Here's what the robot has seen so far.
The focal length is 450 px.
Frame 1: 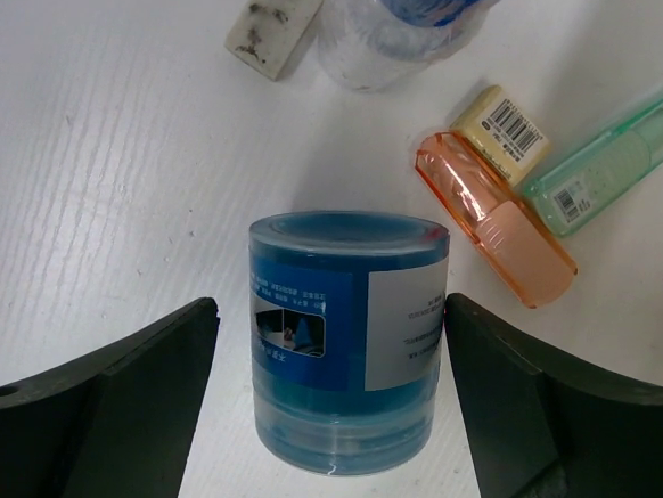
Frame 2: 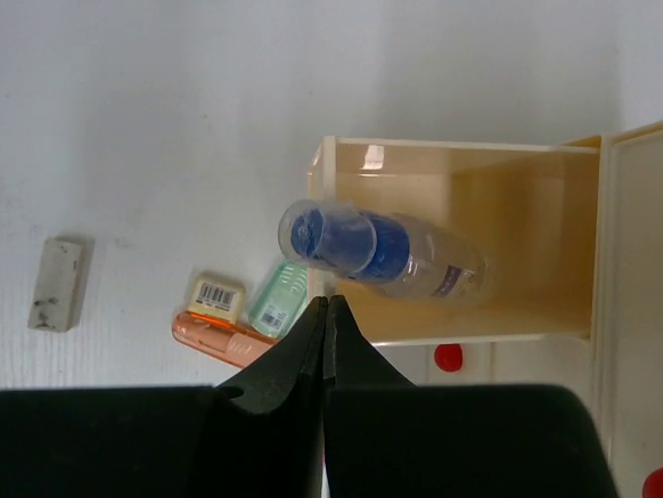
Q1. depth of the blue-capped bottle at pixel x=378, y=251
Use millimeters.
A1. 142

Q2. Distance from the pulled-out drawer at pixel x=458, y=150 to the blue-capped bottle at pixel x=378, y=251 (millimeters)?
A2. 59

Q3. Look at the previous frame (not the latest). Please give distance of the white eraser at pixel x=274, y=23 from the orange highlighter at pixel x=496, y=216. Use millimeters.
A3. 106

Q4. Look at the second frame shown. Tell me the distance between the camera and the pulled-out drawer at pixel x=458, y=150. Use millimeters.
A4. 170

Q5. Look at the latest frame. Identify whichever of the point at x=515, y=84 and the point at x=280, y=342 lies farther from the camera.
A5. point at x=515, y=84

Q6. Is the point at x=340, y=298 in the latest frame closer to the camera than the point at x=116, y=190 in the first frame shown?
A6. yes

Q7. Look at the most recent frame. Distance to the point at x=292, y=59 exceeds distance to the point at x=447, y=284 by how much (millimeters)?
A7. 117

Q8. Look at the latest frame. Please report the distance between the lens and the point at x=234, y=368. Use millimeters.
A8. 297

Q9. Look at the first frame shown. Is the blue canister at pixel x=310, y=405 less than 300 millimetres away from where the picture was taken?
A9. yes

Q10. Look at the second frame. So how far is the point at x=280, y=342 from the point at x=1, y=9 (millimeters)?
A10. 295

